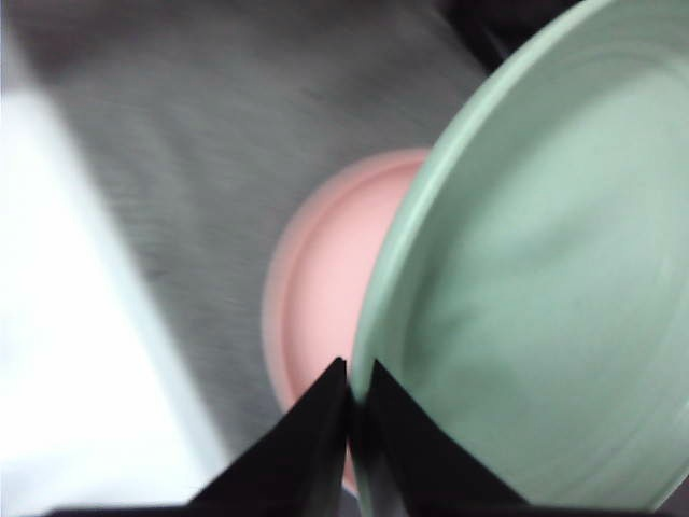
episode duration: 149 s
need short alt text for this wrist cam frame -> Gripper close-up with two pastel plates
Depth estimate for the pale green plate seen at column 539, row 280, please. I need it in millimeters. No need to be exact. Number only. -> 143
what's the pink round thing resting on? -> It's lying on the dark grey surface.
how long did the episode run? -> The episode ran for 149 s.
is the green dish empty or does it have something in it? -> looks empty
